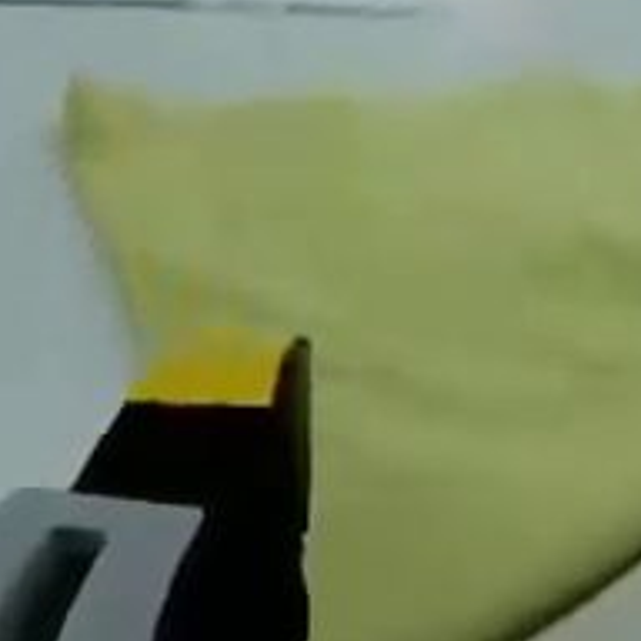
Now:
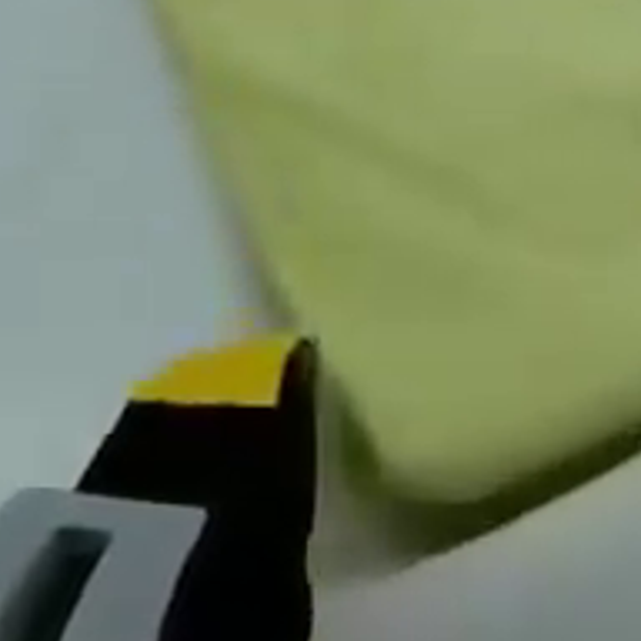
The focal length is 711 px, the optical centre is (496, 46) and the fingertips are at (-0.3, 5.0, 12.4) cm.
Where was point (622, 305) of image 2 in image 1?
[559, 476]
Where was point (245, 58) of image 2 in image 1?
[167, 235]
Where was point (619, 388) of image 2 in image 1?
[556, 562]
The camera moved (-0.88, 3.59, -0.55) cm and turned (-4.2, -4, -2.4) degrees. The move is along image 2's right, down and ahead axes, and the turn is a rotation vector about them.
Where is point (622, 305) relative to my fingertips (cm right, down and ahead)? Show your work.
Match in image 1: (559, 476)
Lens distortion: too large to triangulate
Depth by eye ≈ 18.2 cm
Right of the camera ≈ 3.4 cm
Down from the camera ≈ 7.0 cm
Offset = (right, down, depth) - fingertips = (3.4, 7.0, 18.2) - (-0.3, 5.0, 12.4) = (3.7, 2.0, 5.8) cm
Between the fingers? no
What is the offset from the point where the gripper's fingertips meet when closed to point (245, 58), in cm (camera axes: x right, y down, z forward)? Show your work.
Match in image 1: (167, 235)
Lens distortion: too large to triangulate
Depth by eye ≈ 21.1 cm
Right of the camera ≈ -7.8 cm
Down from the camera ≈ 0.4 cm
Offset = (right, down, depth) - fingertips = (-7.8, 0.4, 21.1) - (-0.3, 5.0, 12.4) = (-7.5, -4.6, 8.7) cm
Between the fingers? no
